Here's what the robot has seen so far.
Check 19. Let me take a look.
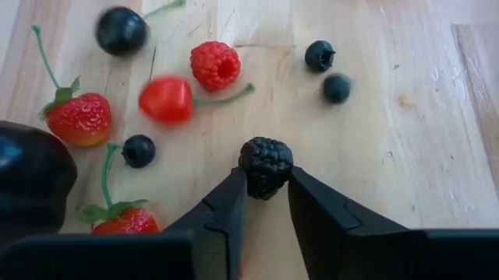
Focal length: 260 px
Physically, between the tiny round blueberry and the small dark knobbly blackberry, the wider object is the small dark knobbly blackberry.
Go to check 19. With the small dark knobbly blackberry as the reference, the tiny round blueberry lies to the left in the picture.
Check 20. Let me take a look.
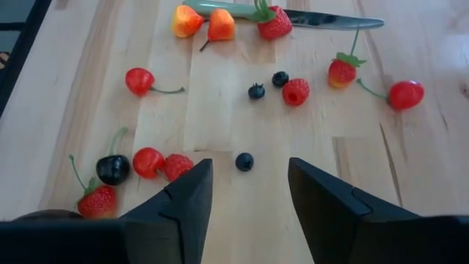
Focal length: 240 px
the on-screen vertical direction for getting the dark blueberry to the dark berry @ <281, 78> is up
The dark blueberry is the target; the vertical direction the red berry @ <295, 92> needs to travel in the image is down.
